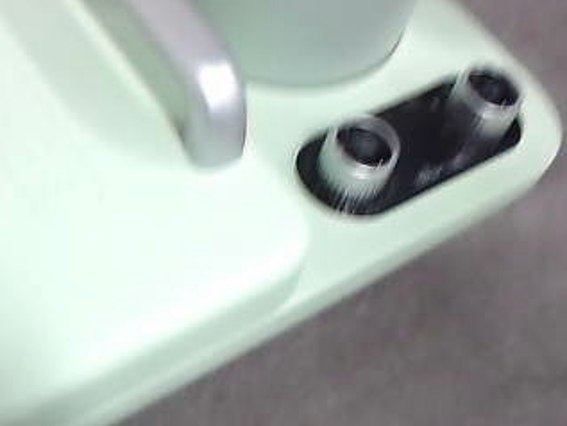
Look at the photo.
<question>Is the spot at pixel column 34, row 79 farther from the camera than the spot at pixel column 20, row 339, or is it the other way around?</question>
<answer>the spot at pixel column 34, row 79</answer>
<question>Can you tell how far the spot at pixel column 129, row 199 is from the camera?</question>
<answer>11.8 inches</answer>
<question>What depth does the camera see the spot at pixel column 174, row 45 at?</question>
<answer>11.8 inches</answer>
<question>Does the spot at pixel column 86, row 340 fall at a range of less than 17 inches from the camera?</question>
<answer>yes</answer>
<question>How much distance separates the camera from the spot at pixel column 437, row 104?</question>
<answer>16.3 inches</answer>
